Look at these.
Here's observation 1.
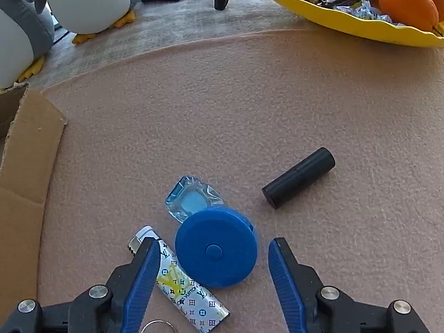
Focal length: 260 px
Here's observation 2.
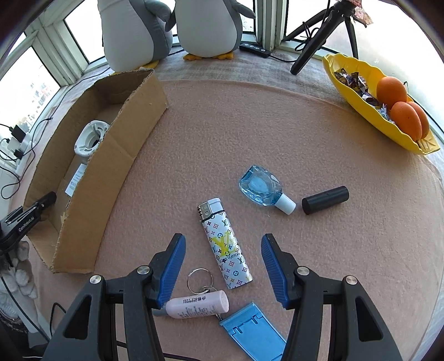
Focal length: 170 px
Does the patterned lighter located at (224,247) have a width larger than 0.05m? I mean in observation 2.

No

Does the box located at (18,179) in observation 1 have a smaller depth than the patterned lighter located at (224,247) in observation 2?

No

